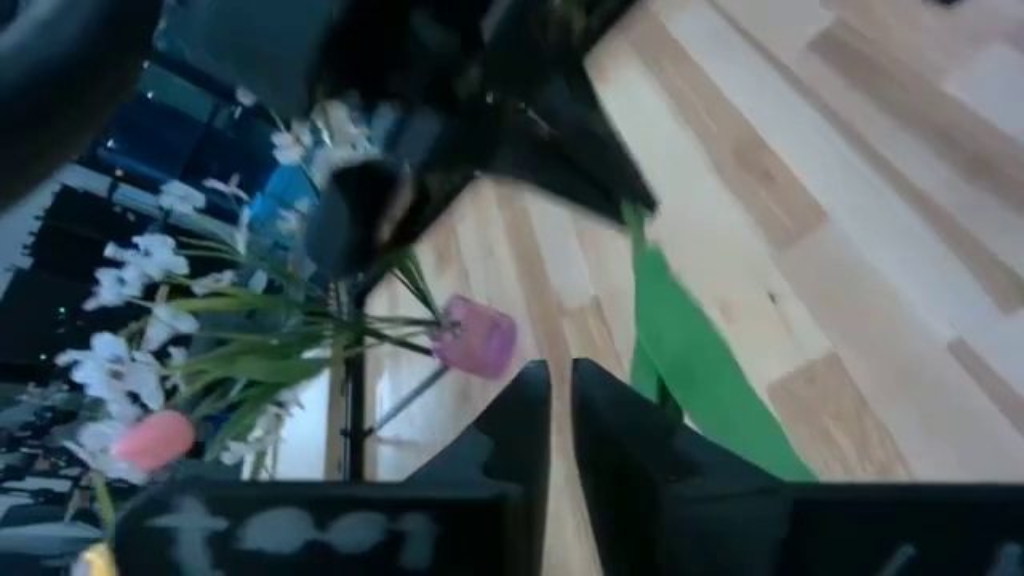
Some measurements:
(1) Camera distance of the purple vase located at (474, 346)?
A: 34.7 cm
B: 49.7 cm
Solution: B
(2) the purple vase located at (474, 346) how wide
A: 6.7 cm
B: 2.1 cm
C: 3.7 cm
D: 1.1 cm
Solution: A
